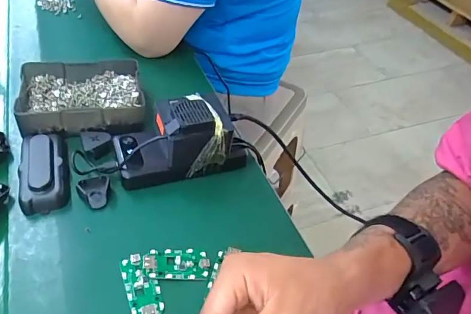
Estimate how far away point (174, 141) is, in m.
0.419
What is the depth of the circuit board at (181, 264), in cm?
38.2
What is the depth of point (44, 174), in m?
0.434
